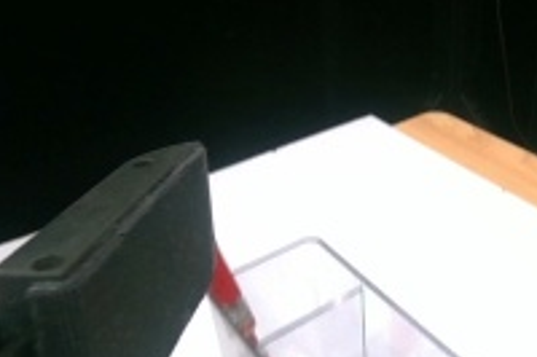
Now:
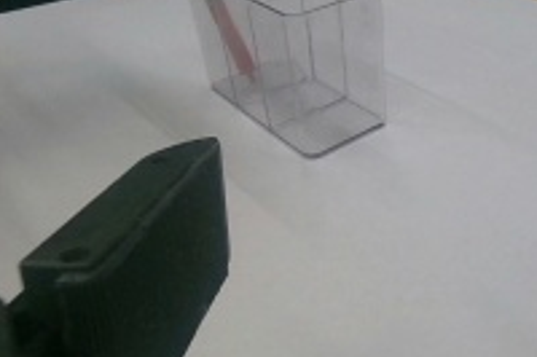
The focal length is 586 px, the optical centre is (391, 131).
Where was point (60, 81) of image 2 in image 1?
out of view
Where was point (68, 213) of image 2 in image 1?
out of view
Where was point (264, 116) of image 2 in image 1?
out of view
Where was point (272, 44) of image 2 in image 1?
out of view
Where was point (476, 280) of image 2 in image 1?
out of view
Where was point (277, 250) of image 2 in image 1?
out of view
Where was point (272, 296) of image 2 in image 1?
out of view
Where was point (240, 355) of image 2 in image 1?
out of view
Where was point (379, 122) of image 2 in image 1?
out of view
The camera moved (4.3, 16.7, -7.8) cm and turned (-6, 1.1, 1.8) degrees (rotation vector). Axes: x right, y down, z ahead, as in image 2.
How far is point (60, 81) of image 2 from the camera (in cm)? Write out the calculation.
In image 1: out of view, so can't triangulate
Depth ≈ 42.4 cm
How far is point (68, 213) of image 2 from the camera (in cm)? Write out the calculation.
In image 1: out of view, so can't triangulate
Depth ≈ 29.6 cm
